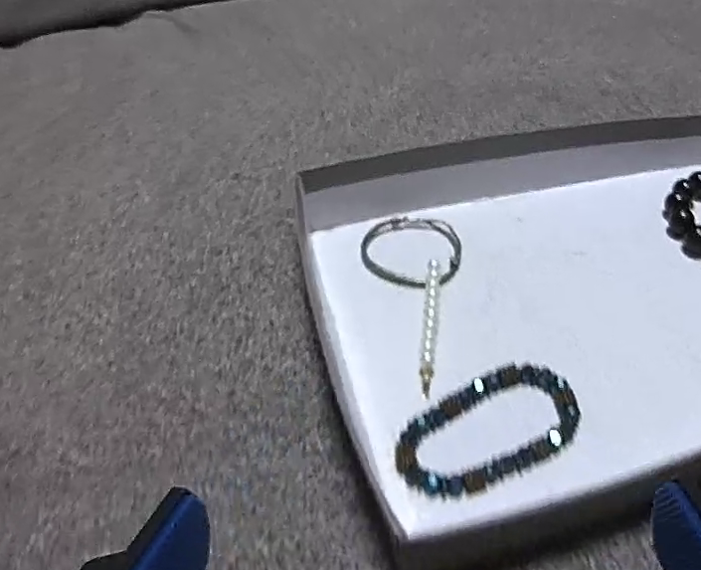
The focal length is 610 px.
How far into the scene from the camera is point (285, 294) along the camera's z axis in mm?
278

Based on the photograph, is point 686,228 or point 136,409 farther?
point 686,228

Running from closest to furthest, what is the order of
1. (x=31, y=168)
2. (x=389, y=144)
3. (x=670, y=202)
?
(x=670, y=202), (x=389, y=144), (x=31, y=168)

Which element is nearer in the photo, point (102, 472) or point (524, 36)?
point (102, 472)

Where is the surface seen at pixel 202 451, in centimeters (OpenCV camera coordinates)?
(-5.7, 6.1, 22.0)

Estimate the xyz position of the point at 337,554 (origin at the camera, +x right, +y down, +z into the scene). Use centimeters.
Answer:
(-0.6, 8.7, 18.6)

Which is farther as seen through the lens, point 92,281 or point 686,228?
point 92,281

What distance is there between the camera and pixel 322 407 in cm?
23.1

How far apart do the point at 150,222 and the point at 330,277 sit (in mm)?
121

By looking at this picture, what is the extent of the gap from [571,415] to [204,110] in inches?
13.13

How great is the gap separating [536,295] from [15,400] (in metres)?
0.242

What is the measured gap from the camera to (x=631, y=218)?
0.297 meters

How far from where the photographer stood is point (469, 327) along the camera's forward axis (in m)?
0.253

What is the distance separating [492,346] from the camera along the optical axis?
24.4 cm

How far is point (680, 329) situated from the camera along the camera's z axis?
0.789ft

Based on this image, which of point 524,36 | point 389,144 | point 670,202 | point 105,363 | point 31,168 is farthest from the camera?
point 524,36

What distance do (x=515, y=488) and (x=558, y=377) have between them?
0.165ft

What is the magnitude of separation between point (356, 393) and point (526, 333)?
7.6 centimetres

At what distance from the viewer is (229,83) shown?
1.498 feet

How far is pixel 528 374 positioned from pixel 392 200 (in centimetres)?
12.1

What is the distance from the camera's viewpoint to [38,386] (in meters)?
0.252

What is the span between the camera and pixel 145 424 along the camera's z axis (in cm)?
23.3

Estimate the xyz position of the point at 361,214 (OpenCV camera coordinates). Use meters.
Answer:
(0.005, -0.035, 0.307)
